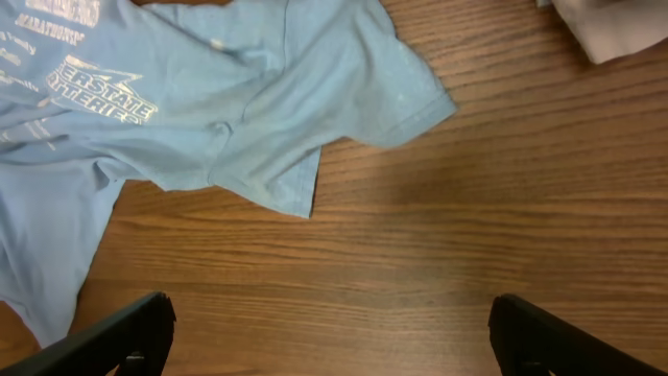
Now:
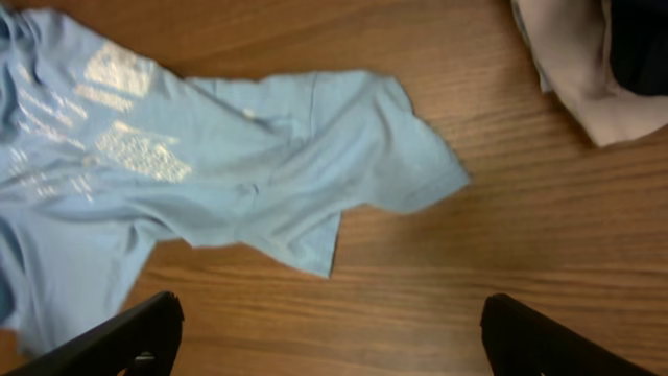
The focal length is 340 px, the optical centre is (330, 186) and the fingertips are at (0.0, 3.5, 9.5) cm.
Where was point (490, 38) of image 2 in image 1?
out of view
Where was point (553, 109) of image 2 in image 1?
[549, 26]
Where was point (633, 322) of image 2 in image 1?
[616, 249]
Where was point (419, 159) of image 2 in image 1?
[403, 88]
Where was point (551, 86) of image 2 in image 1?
out of view
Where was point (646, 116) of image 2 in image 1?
[651, 23]
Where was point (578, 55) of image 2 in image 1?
out of view
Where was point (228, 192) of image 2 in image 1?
[198, 133]
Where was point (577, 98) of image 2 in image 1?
[577, 7]
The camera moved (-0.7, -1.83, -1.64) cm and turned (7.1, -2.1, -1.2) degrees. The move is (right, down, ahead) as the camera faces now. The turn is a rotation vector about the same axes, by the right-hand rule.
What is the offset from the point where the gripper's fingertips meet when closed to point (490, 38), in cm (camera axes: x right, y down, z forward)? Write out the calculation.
Match in image 1: out of view, so can't triangulate
Depth by eye ≈ 25.3 cm
Right of the camera ≈ 12.0 cm
Down from the camera ≈ -11.2 cm
Offset = (right, down, depth) − fingertips = (12.0, -11.2, 25.3) − (0.0, 3.5, 9.5) = (12.0, -14.7, 15.8) cm
Would the fingertips close on that exact spot? no
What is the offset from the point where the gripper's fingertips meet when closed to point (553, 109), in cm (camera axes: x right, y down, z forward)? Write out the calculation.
Match in image 1: (549, 26)
Lens distortion: small
Without the rotation = (549, 26) rotated by (-7.1, 2.1, 1.2) degrees = (559, 76)
Disparity in y = 76 − 109 = -33 px
Pixels from centre = 76 − 186 = -110 px
Depth = (focal length × move down − pixels from centre × move ahead) ÷ disparity = (340 × (-1.83) − (-110) × (-1.64)) ÷ (-33) = (-622.2 − 180.4) ÷ (-33) = -802.6 ÷ (-33) = 24.3 cm
Right of the camera ≈ 16.1 cm
Down from the camera ≈ -5.6 cm
Offset = (right, down, depth) − fingertips = (16.1, -5.6, 24.3) − (0.0, 3.5, 9.5) = (16.1, -9.1, 14.8) cm
Would the fingertips close on that exact spot? no
